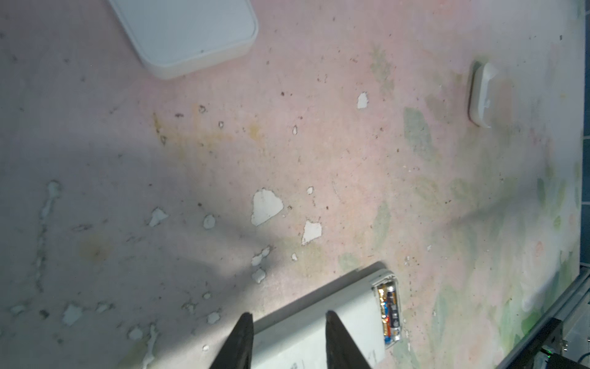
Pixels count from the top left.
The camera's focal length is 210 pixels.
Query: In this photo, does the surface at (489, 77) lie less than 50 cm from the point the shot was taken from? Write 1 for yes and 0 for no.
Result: 1
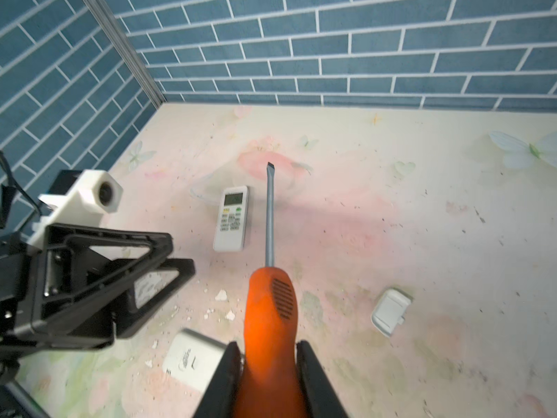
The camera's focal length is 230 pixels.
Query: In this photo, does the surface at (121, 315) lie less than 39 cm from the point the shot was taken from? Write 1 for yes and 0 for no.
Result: 1
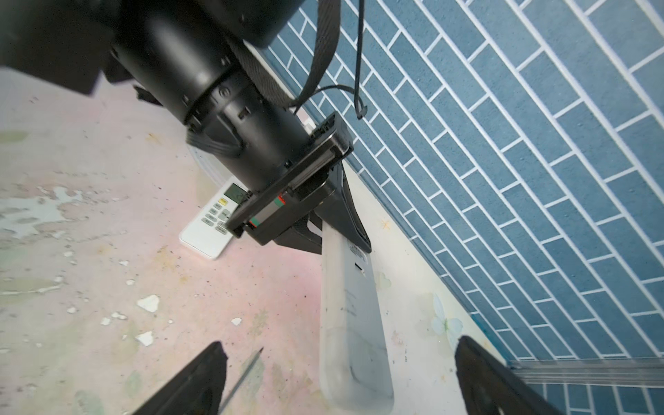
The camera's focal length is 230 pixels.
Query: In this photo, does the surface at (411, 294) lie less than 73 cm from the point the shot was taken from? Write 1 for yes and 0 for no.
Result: 1
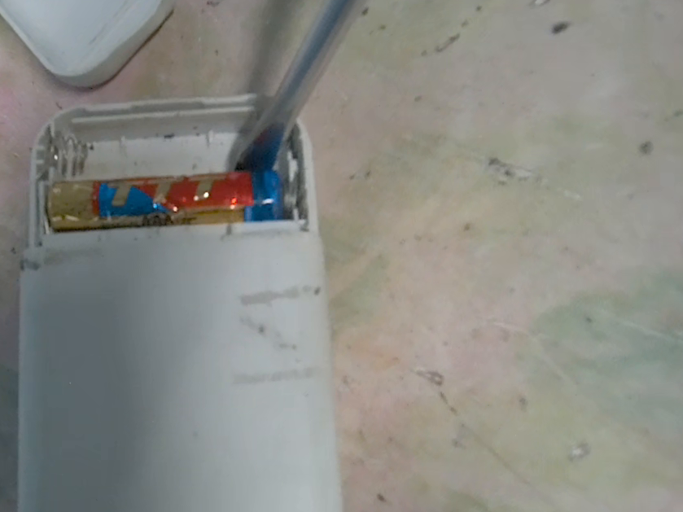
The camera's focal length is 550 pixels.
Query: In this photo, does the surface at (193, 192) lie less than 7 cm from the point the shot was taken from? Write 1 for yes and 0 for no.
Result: 0
